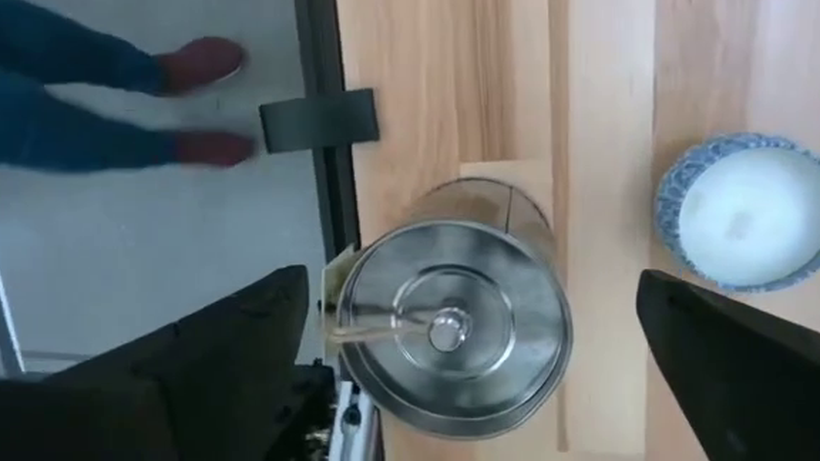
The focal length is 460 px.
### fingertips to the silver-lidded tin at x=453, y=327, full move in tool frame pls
0.3 centimetres to the left, 3.4 centimetres down, 3.1 centimetres forward

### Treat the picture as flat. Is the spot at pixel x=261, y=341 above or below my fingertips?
below

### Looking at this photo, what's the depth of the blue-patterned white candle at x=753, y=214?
about 18.1 centimetres

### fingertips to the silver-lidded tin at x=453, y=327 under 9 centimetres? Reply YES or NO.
YES

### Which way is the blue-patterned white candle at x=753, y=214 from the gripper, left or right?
right

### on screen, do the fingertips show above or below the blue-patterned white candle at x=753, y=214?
below

